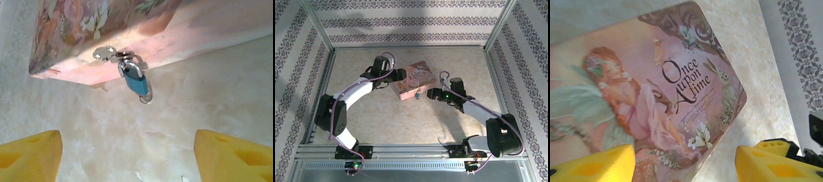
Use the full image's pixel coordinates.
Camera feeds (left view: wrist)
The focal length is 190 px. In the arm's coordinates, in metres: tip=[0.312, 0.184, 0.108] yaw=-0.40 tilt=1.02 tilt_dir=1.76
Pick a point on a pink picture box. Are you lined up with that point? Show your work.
Pink picture box: pixel (204, 21)
Where the gripper would land if lowered straight down: (203, 136)
Offset right in the image ~ 0.034 m
Offset up in the image ~ 0.070 m
Image right, in the arm's axes = (cos(yaw), sin(yaw)) = (cos(-0.40), sin(-0.40)) = (0.921, -0.389)
Image up, in the arm's axes = (-sin(yaw), cos(yaw)) = (0.389, 0.921)
Move = offset right * image right + offset up * image up = 0.034 * (0.921, -0.389) + 0.070 * (0.389, 0.921) = (0.059, 0.051) m
Target = tip + move = (0.312, 0.184) + (0.059, 0.051) = (0.371, 0.235) m
Distance to move = sqrt(0.059**2 + 0.051**2) = 0.078 m
Lined up (within 0.02 m)? 0.078 >= 0.02, so no
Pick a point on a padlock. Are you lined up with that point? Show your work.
Padlock: pixel (135, 81)
Where the gripper would land if lowered straight down: (203, 136)
Offset right in the image ~ -0.044 m
Offset up in the image ~ 0.050 m
Image right, in the arm's axes = (cos(yaw), sin(yaw)) = (cos(-0.40), sin(-0.40)) = (0.921, -0.389)
Image up, in the arm's axes = (-sin(yaw), cos(yaw)) = (0.389, 0.921)
Move = offset right * image right + offset up * image up = -0.044 * (0.921, -0.389) + 0.050 * (0.389, 0.921) = (-0.021, 0.063) m
Target = tip + move = (0.312, 0.184) + (-0.021, 0.063) = (0.291, 0.247) m
Distance to move = sqrt((-0.021)**2 + 0.063**2) = 0.066 m
Lined up (within 0.02 m)? 0.066 >= 0.02, so no
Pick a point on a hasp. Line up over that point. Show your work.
Hasp: pixel (110, 53)
Where the gripper would land if lowered straight down: (203, 136)
Offset right in the image ~ -0.037 m
Offset up in the image ~ 0.064 m
Image right, in the arm's axes = (cos(yaw), sin(yaw)) = (cos(-0.40), sin(-0.40)) = (0.921, -0.389)
Image up, in the arm's axes = (-sin(yaw), cos(yaw)) = (0.389, 0.921)
Move = offset right * image right + offset up * image up = -0.037 * (0.921, -0.389) + 0.064 * (0.389, 0.921) = (-0.009, 0.073) m
Target = tip + move = (0.312, 0.184) + (-0.009, 0.073) = (0.303, 0.257) m
Distance to move = sqrt((-0.009)**2 + 0.073**2) = 0.074 m
Lined up before the move (within 0.02 m)? 0.074 >= 0.02, so no
